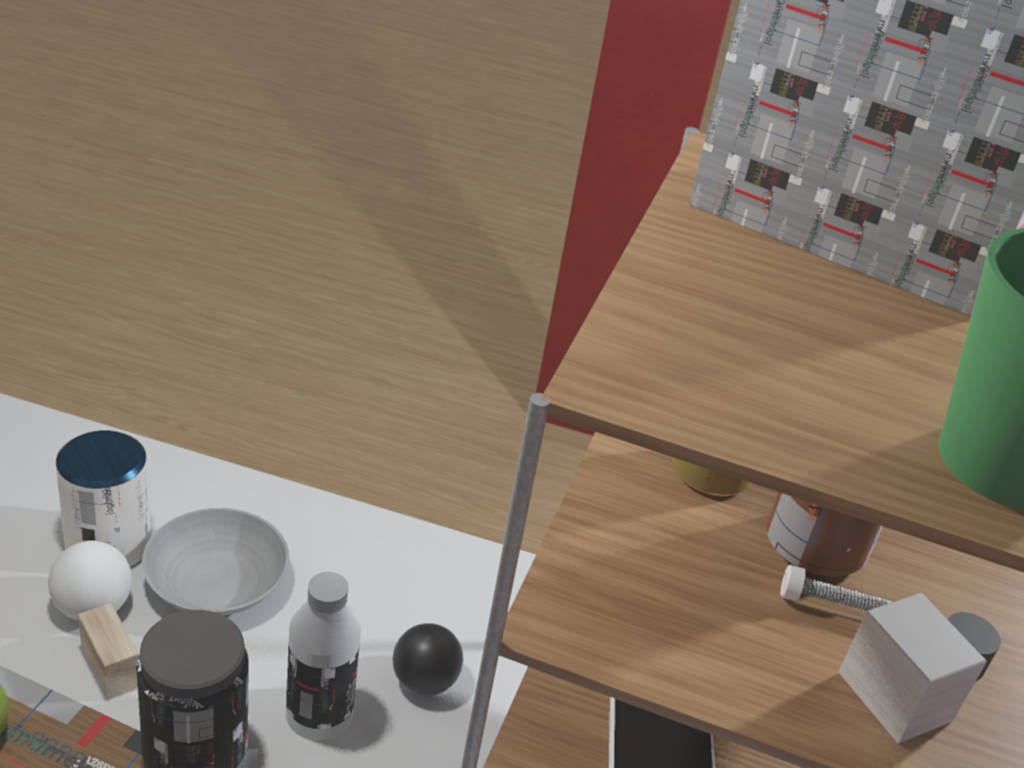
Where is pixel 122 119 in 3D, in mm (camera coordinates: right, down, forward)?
(-964, -655, 3085)

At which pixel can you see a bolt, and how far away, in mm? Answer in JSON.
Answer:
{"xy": [824, 591], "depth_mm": 707}

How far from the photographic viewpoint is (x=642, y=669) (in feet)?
2.159

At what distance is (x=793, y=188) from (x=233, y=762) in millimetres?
600

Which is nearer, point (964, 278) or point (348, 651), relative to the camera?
point (964, 278)

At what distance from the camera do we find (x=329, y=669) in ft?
3.091

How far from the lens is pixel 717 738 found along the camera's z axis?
2.739 feet

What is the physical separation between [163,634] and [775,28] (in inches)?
23.37

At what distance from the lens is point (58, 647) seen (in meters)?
1.031

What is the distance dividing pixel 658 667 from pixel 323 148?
8.584ft

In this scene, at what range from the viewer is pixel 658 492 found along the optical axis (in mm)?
772

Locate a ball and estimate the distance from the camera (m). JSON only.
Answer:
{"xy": [427, 659], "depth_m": 1.008}

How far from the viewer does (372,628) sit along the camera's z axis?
1093 millimetres

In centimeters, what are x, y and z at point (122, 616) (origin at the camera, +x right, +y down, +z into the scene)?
(-33.3, 19.9, 106.5)

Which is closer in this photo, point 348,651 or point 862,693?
point 862,693

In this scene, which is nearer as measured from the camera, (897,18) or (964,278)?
(897,18)

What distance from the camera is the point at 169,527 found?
1.114 meters

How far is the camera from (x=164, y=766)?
92.6 cm

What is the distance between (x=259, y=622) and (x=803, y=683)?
22.08 inches
